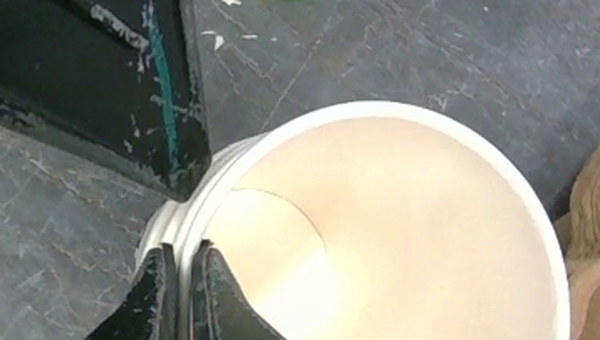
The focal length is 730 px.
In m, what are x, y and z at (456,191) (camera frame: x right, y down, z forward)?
(0.035, 0.005, 0.174)

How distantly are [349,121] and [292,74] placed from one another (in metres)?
0.225

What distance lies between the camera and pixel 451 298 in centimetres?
18.3

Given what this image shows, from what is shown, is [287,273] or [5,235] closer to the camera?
[287,273]

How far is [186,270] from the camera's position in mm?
131

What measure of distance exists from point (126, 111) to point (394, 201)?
0.258 ft

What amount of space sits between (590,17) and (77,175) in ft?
1.066

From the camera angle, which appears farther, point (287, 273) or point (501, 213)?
point (287, 273)

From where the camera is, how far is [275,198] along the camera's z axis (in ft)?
0.659

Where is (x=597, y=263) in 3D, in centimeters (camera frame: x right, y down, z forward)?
(11.9, 3.8, 31.3)

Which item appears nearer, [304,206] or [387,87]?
[304,206]

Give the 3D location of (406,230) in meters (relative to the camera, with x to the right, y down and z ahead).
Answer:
(0.026, 0.015, 0.188)

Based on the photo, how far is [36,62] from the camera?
0.382ft

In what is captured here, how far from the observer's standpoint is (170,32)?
0.133 meters

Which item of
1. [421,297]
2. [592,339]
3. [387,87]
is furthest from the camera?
[387,87]

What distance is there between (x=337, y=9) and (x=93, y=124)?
28.7 centimetres

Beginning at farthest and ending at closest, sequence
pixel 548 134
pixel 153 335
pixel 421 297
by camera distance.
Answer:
pixel 548 134 > pixel 421 297 > pixel 153 335

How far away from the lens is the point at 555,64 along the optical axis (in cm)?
44.8

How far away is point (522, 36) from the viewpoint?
444mm

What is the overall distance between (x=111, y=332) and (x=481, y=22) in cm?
37.8

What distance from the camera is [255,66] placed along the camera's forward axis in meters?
0.372

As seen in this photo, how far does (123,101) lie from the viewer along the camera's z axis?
13.1 centimetres
